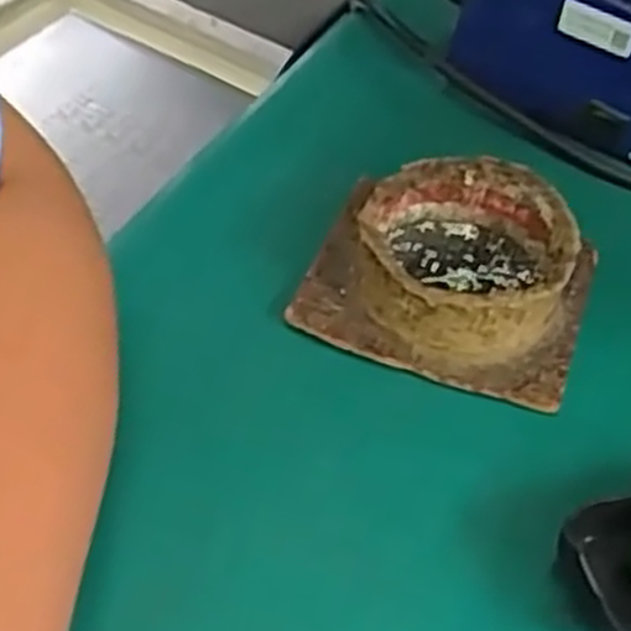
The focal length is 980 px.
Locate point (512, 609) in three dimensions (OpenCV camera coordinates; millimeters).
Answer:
(64, 95, 306)

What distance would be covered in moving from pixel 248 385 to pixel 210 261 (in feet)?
0.230

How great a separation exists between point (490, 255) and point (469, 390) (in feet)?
0.243

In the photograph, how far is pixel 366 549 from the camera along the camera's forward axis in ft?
1.061

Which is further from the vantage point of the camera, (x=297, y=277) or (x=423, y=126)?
(x=423, y=126)

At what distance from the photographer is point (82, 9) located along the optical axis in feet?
3.200

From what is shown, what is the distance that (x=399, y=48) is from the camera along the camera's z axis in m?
0.513

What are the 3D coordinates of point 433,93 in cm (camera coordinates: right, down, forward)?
(5.9, -11.0, 49.9)

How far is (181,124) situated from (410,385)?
577 millimetres

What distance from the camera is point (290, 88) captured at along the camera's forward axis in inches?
19.84

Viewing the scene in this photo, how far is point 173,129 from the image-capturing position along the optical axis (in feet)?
2.917

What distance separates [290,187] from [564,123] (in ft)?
0.451

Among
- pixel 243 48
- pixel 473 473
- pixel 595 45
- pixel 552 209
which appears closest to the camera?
pixel 473 473

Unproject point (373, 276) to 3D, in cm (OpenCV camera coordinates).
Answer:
(2.2, -1.4, 37.1)

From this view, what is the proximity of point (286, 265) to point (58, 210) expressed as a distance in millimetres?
111

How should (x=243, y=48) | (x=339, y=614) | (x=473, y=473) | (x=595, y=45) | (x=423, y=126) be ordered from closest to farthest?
(x=339, y=614) → (x=473, y=473) → (x=595, y=45) → (x=423, y=126) → (x=243, y=48)

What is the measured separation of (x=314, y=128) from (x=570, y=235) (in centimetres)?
15.6

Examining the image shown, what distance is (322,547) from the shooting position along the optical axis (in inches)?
12.78

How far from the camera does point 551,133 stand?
477mm

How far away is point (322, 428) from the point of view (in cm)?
35.9

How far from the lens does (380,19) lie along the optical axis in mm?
525

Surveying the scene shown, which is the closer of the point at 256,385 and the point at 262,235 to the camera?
the point at 256,385

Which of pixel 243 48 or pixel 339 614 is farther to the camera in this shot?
pixel 243 48
